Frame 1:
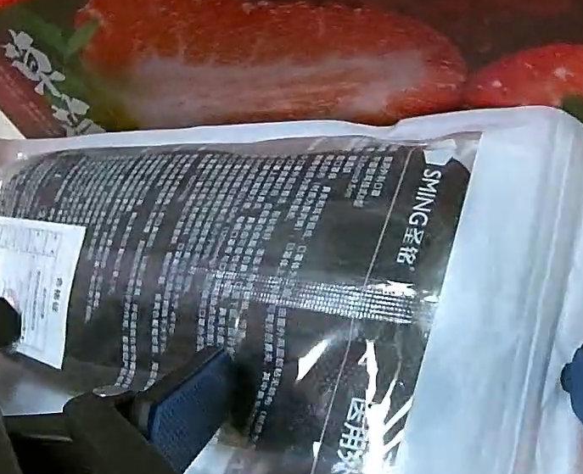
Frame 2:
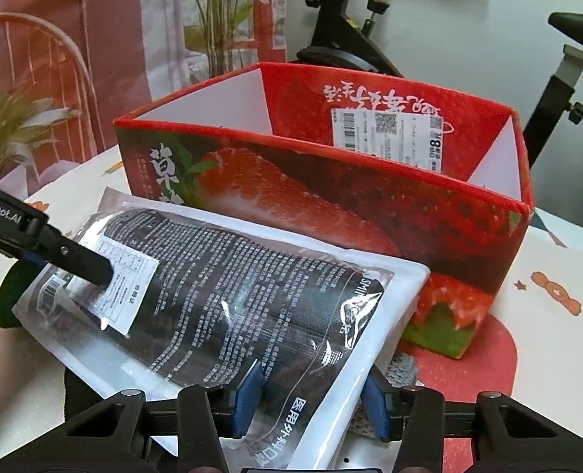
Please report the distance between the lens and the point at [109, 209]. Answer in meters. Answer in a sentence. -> I'd estimate 0.26 metres.
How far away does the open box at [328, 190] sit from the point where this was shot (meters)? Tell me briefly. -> Close to 0.20 metres.
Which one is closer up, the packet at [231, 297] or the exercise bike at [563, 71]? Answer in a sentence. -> The packet is nearer the lens.
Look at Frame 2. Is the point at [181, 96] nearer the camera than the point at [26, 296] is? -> No
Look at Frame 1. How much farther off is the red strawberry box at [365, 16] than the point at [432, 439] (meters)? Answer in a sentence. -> The gap is 0.03 metres.
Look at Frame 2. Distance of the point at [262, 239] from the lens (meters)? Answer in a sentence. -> It's roughly 0.20 metres from the lens.
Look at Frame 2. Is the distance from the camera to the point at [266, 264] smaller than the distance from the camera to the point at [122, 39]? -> Yes
